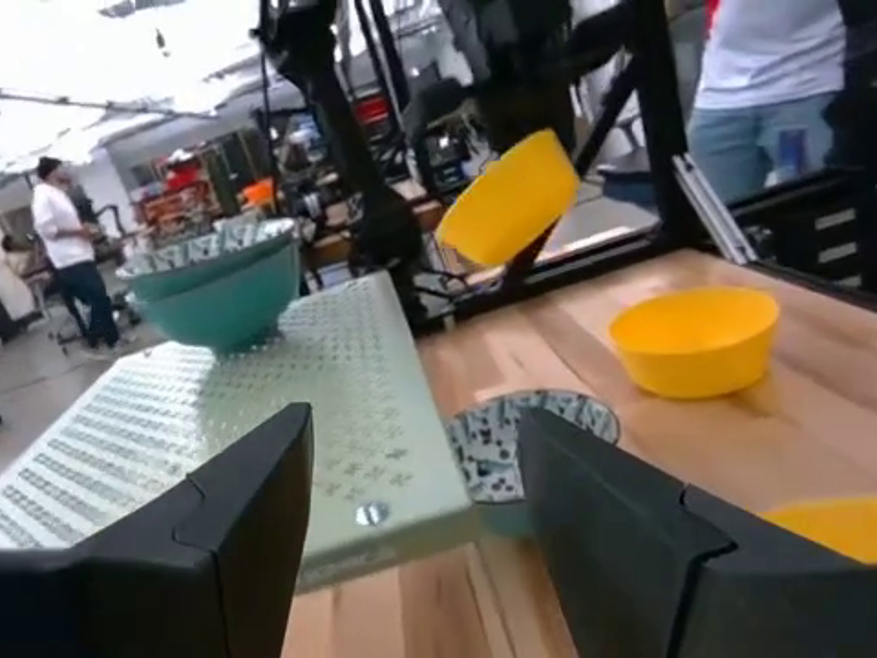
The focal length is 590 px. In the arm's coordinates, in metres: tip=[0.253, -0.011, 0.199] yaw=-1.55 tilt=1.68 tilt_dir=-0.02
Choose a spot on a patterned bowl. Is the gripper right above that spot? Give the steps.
Patterned bowl: at (163, 273)
Where the gripper would land: below the picture
Error right in the picture ≈ -0.131 m
Error up in the picture ≈ 0.254 m
Picture right, in the arm's axes = (cos(yaw), sin(yaw)) = (cos(-1.55), sin(-1.55)) = (0.021, -1.000)
Picture up, in the arm's axes = (-sin(yaw), cos(yaw)) = (1.000, 0.021)
Move = error right × picture right + error up × picture up = -0.131 × (0.021, -1.000) + 0.254 × (1.000, 0.021) = (0.251, 0.136) m
Goal = tip + move = (0.253, -0.011) + (0.251, 0.136) = (0.504, 0.125) m
Distance to move = √(0.251² + 0.136²) = 0.285 m
Lined up (within 0.02 m)? 0.285 ≥ 0.02, so no
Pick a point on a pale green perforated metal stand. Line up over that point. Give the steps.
Pale green perforated metal stand: at (179, 399)
Where the gripper would land: below the picture
Error right in the picture ≈ -0.138 m
Error up in the picture ≈ 0.220 m
Picture right, in the arm's axes = (cos(yaw), sin(yaw)) = (cos(-1.55), sin(-1.55)) = (0.021, -1.000)
Picture up, in the arm's axes = (-sin(yaw), cos(yaw)) = (1.000, 0.021)
Move = error right × picture right + error up × picture up = -0.138 × (0.021, -1.000) + 0.220 × (1.000, 0.021) = (0.217, 0.143) m
Goal = tip + move = (0.253, -0.011) + (0.217, 0.143) = (0.470, 0.132) m
Distance to move = √(0.217² + 0.143²) = 0.260 m
Lined up already (within 0.02 m)? 0.260 ≥ 0.02, so no
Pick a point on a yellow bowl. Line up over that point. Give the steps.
Yellow bowl: at (684, 362)
Where the gripper would land: below the picture
Error right in the picture ≈ 0.178 m
Error up in the picture ≈ 0.308 m
Picture right, in the arm's axes = (cos(yaw), sin(yaw)) = (cos(-1.55), sin(-1.55)) = (0.021, -1.000)
Picture up, in the arm's axes = (-sin(yaw), cos(yaw)) = (1.000, 0.021)
Move = error right × picture right + error up × picture up = 0.178 × (0.021, -1.000) + 0.308 × (1.000, 0.021) = (0.312, -0.172) m
Goal = tip + move = (0.253, -0.011) + (0.312, -0.172) = (0.565, -0.183) m
Distance to move = √(0.312² + (-0.172)²) = 0.356 m
Lined up already (within 0.02 m)? 0.356 ≥ 0.02, so no
